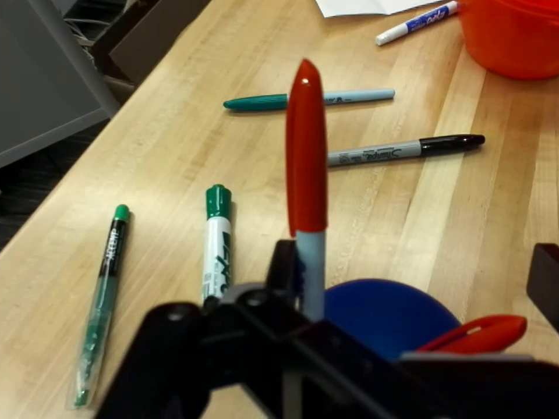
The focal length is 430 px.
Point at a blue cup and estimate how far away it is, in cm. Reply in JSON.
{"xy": [381, 310], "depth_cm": 17.5}
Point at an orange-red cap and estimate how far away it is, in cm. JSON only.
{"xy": [306, 166], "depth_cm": 13.9}
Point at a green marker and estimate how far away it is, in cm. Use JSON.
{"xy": [216, 268], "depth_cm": 27.1}
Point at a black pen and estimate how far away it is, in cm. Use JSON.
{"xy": [446, 144], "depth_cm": 32.4}
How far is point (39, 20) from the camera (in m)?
1.064
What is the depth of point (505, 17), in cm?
31.0
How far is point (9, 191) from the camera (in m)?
1.505
